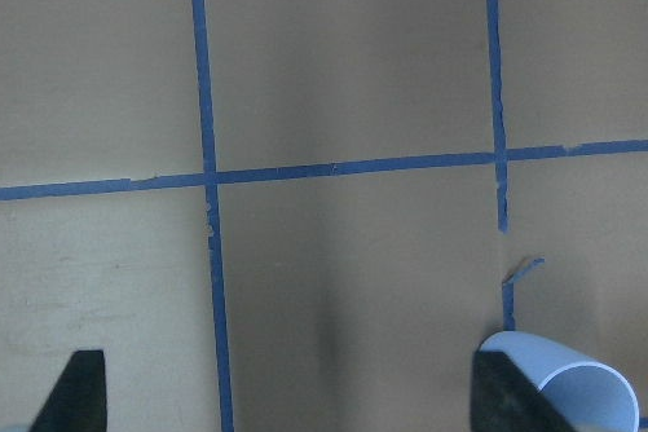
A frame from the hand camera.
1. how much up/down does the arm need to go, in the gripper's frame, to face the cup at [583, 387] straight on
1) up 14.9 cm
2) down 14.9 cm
2
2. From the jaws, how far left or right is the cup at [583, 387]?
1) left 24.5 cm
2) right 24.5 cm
2
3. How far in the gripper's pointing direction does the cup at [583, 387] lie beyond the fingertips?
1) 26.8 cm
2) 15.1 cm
1
